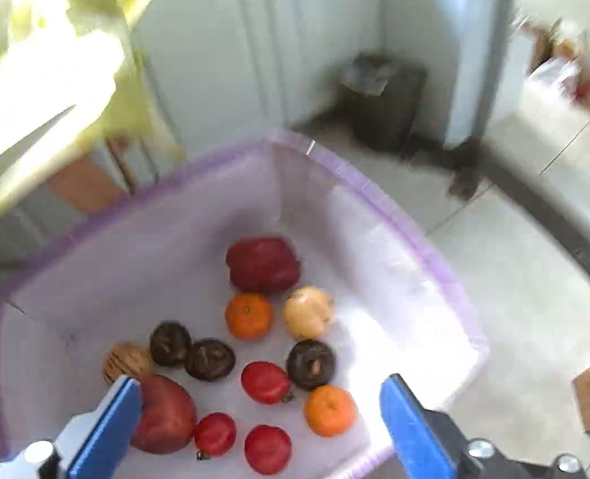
Q1. Can you see whether the spot at pixel (x=157, y=428) or the spot at pixel (x=300, y=167) is farther from the camera? Format: JSON
A1. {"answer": "spot at pixel (x=300, y=167)"}

Q2. I need the actual distance from the spot at pixel (x=521, y=419) to the spot at pixel (x=355, y=56), not the on-screen one. (Unit: cm) A rough figure will do. Format: JSON
A2. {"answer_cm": 112}

Q3. distance camera the spot at pixel (x=205, y=472)
(Unit: cm) A rough figure will do. Format: JSON
A3. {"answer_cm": 21}

Q4. Check the photo: how much farther is the spot at pixel (x=359, y=22) than the spot at pixel (x=263, y=197) (cm)? A rough figure will do. Format: JSON
A4. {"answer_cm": 63}

